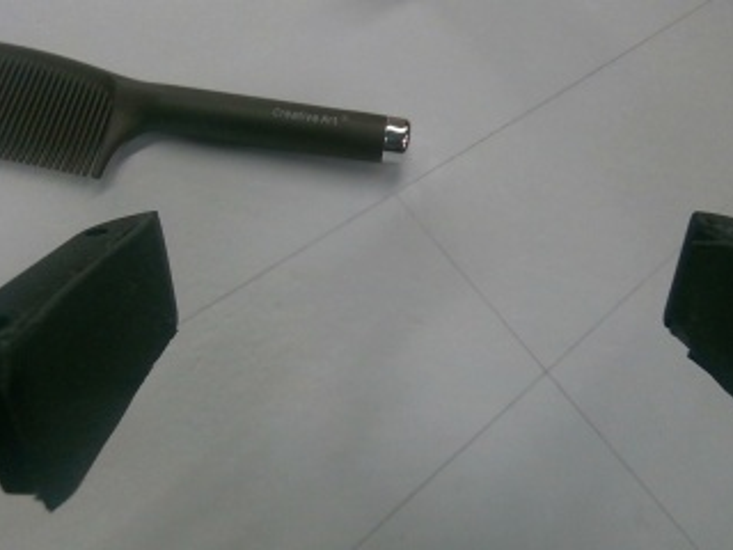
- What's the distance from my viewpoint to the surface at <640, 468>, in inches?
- 6.9 inches
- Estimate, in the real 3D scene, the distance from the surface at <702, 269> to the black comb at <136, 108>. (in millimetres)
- 195 millimetres
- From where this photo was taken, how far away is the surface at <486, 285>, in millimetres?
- 195 millimetres
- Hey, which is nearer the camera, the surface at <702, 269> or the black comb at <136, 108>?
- The surface at <702, 269>
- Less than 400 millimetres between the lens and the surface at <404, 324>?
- Yes
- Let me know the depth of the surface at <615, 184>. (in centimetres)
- 22.1 centimetres
